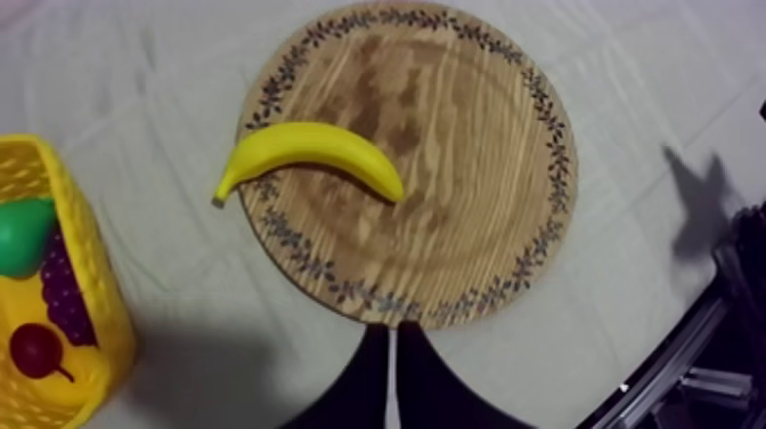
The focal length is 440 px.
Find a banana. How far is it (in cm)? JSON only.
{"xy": [291, 142], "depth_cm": 31.3}
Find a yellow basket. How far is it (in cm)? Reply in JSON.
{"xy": [49, 403], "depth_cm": 28.3}
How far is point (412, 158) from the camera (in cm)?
34.7
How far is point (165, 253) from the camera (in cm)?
32.9
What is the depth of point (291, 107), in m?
0.340
